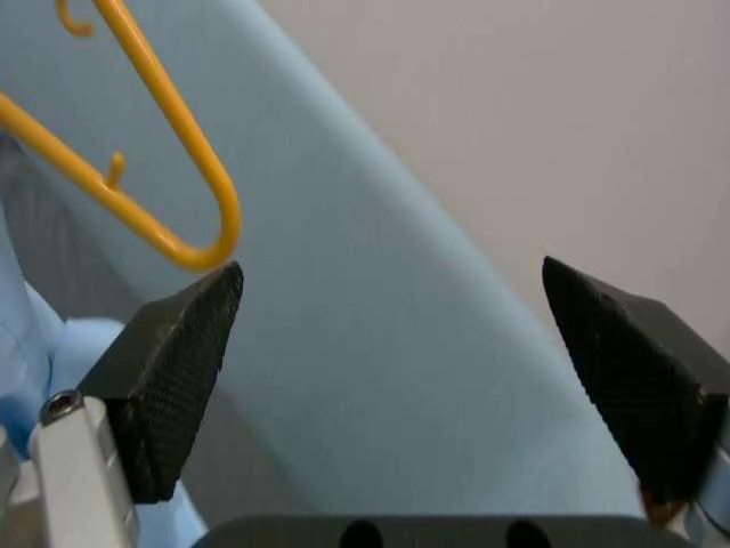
What's the distance from my viewpoint to pixel (439, 140)? No need to be exact. Don't use digits. -> Twenty-six inches.
Judging from the image, how far is pixel (514, 67) from pixel (297, 373)? No need to be exact. Don't use digits. -> Twenty inches.
Estimate the camera's range to pixel (708, 321). No need to be exact. Don't use digits. -> Twenty-three inches.
Depth reading at pixel (372, 410)? No need to be exact. Don't use digits. -> Twenty-two inches.
How far back from the lens is pixel (514, 67)? No need to be exact. Don't use digits. -> Twenty-four inches.
